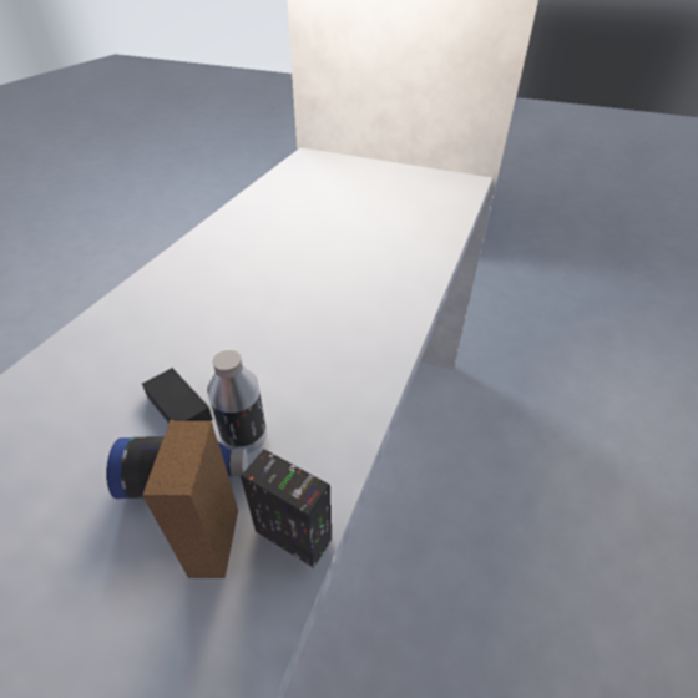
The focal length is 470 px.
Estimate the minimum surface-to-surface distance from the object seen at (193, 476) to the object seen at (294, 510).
approximately 2.2 cm

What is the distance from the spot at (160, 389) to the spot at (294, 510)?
approximately 29.4 cm

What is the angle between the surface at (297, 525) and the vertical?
approximately 0°

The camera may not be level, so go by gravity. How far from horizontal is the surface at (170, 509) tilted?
approximately 90°

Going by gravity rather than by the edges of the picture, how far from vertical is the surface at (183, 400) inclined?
approximately 90°

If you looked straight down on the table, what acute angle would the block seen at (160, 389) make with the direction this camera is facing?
approximately 44°

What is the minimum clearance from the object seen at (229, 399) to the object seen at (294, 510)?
approximately 7.8 cm

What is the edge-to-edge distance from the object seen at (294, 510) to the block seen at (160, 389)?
approximately 15.0 cm

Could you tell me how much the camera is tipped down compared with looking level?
approximately 43°

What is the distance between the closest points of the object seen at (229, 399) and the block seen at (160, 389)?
approximately 2.2 cm

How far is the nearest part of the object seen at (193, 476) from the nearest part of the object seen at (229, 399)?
approximately 7.2 cm

